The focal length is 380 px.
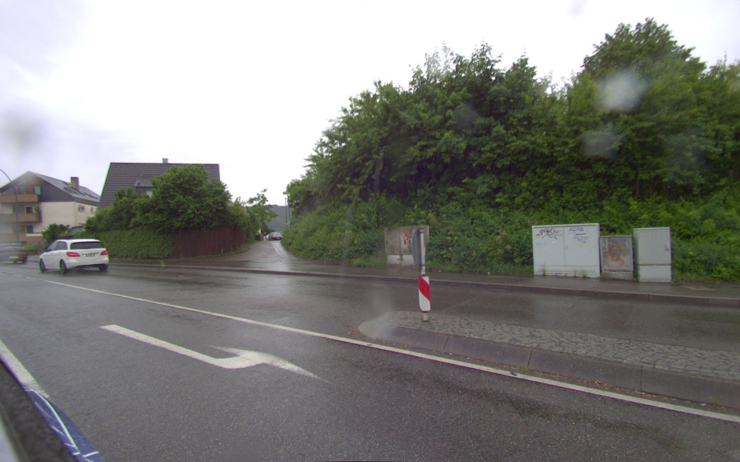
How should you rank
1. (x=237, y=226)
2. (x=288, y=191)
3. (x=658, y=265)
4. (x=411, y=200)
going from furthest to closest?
1. (x=288, y=191)
2. (x=237, y=226)
3. (x=411, y=200)
4. (x=658, y=265)

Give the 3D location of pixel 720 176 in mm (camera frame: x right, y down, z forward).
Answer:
(12116, -1770, 13096)

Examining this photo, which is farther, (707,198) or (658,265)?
(707,198)

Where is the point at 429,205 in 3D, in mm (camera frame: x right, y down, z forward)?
(2877, -1032, 16977)

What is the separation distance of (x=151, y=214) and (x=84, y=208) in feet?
161

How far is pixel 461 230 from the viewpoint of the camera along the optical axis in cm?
1436

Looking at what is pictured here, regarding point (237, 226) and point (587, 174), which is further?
point (237, 226)

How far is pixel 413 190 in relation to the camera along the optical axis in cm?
1789

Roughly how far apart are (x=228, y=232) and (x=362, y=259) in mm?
11850

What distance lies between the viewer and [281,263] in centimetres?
1880

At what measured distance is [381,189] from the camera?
1951cm

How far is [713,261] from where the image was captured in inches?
410

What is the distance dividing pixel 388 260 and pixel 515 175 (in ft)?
20.1

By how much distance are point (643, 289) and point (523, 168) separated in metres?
6.33

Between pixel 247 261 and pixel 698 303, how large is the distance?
18.5 metres

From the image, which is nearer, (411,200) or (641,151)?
(641,151)

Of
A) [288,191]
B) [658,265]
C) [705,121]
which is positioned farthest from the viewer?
[288,191]

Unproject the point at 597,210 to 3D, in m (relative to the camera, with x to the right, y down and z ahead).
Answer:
(8.41, -0.67, 13.84)

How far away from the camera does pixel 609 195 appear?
15.2 metres

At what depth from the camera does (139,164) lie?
39491 millimetres

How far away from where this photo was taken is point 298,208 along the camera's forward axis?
33395mm

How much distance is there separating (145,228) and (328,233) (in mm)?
11800

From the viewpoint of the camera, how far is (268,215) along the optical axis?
47.5m
